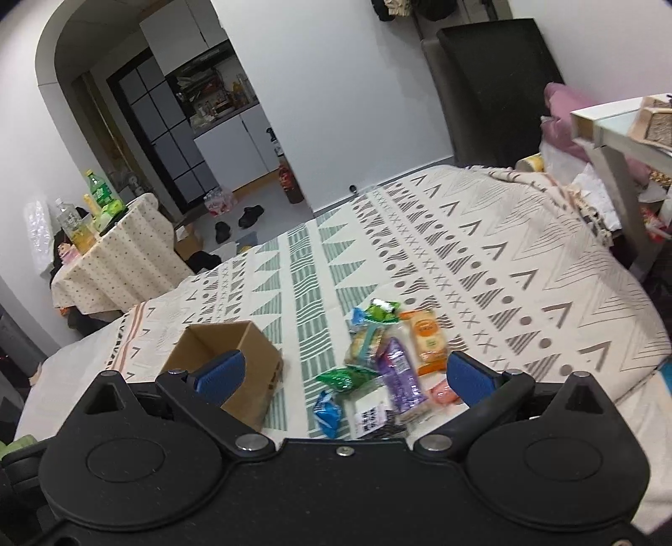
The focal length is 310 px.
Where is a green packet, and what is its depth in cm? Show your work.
Position in the image: (344, 380)
Edge pixels: (324, 384), (375, 372)
Size in pixels = √((375 − 324)² + (384 − 372)²) = 52 px
Real size ≈ 6.3 cm
Distance = focal length × real size / size in pixels = 310 × 6.3 / 52 = 37.6 cm
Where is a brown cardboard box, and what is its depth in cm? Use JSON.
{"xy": [201, 342], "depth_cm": 48.4}
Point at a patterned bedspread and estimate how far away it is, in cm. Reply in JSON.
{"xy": [521, 287], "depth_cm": 39.0}
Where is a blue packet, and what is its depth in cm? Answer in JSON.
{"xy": [327, 412], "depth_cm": 34.4}
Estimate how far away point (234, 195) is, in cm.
275.5
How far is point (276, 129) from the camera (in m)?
1.459
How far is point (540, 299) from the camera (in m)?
0.360
